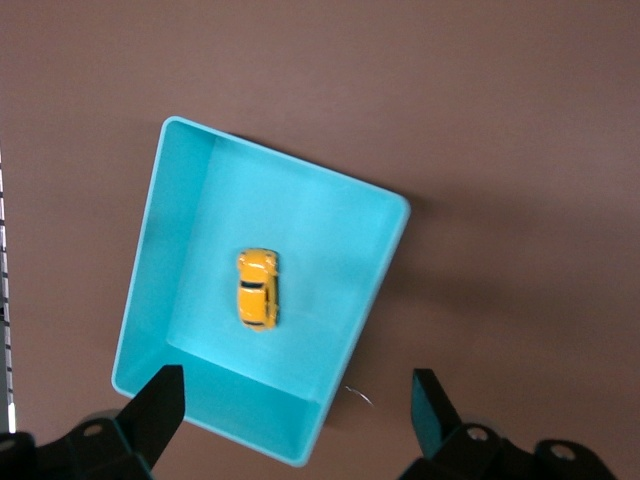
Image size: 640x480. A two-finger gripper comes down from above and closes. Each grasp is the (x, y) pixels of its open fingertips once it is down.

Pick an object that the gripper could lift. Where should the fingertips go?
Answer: [[235, 290], [286, 290]]

